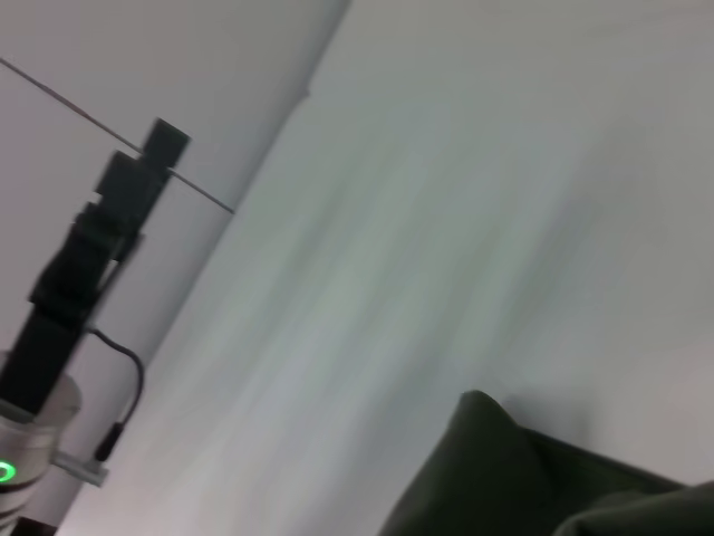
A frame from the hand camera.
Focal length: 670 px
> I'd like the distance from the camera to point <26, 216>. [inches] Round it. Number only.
27
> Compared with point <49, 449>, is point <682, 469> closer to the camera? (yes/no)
yes
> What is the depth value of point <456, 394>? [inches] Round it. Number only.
15
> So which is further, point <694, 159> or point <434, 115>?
point <434, 115>
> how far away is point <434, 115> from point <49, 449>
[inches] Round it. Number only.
15
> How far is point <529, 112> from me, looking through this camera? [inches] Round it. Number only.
18
